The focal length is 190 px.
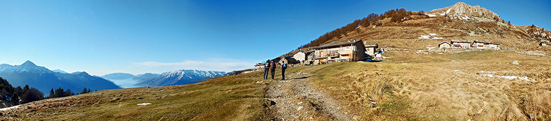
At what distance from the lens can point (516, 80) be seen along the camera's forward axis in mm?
10477

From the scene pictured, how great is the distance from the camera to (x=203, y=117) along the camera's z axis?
25.7 ft

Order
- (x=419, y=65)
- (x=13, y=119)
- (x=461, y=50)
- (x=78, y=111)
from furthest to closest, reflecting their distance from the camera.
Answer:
1. (x=461, y=50)
2. (x=419, y=65)
3. (x=78, y=111)
4. (x=13, y=119)

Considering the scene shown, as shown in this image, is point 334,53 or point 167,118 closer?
point 167,118

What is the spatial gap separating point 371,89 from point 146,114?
38.8 ft

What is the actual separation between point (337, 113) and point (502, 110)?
18.6 feet

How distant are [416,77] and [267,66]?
592 inches

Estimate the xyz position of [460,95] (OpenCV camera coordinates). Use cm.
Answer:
(861, 163, 900)

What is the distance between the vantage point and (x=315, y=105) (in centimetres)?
987

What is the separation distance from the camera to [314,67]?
39781 mm

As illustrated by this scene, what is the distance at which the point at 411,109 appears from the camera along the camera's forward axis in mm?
8336

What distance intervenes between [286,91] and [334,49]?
54859 mm

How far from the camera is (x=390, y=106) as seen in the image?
8.98 meters

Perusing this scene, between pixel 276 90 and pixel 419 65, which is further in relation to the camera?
pixel 419 65

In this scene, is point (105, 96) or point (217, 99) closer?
point (217, 99)

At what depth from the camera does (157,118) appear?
7934 millimetres

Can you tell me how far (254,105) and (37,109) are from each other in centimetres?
1003

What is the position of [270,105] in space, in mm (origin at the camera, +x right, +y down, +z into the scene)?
(-239, 2330, 10055)

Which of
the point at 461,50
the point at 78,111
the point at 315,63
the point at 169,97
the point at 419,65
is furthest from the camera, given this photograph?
the point at 461,50

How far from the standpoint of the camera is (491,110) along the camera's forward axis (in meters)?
7.05

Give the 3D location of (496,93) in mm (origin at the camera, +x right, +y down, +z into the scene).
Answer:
(9815, 1466, 8555)

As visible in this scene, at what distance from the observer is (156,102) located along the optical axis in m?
11.8

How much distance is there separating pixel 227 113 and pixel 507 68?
23.6 m
